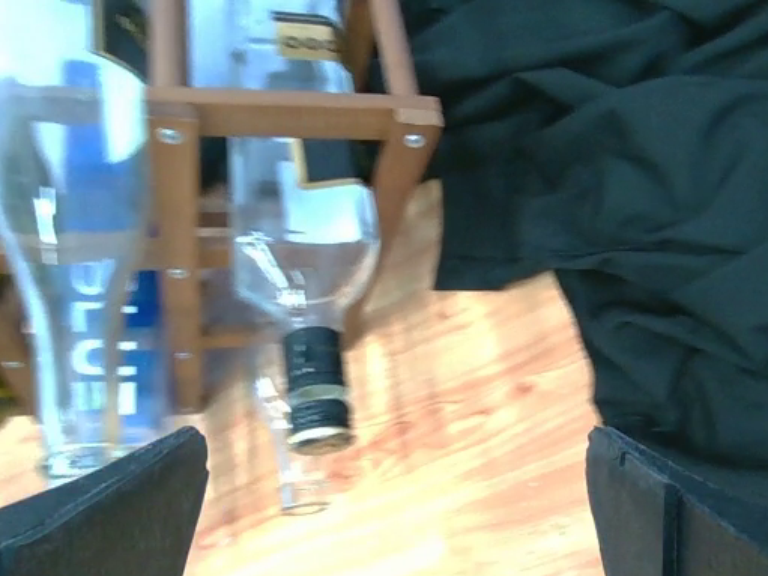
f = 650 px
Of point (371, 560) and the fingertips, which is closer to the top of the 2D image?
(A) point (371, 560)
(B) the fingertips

B

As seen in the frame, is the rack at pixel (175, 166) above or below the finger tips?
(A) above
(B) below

A

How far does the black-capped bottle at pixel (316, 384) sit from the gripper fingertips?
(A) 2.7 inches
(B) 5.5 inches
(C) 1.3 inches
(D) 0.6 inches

B

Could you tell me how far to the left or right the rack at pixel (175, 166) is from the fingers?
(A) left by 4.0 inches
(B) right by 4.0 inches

A

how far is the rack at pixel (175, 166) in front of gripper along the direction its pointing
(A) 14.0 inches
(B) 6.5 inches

B

